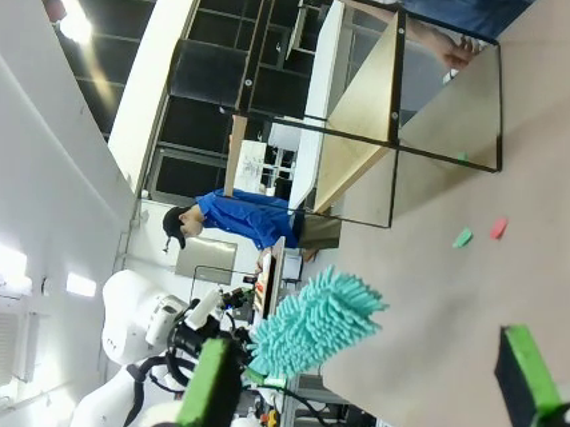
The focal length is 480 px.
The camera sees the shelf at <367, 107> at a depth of 64.0 centimeters.
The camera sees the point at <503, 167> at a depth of 56.6 centimeters.
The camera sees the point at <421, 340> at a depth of 71.4 centimeters.
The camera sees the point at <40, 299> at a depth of 334.6 centimeters.
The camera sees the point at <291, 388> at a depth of 236.9 centimeters.
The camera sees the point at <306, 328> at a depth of 64.6 centimeters.
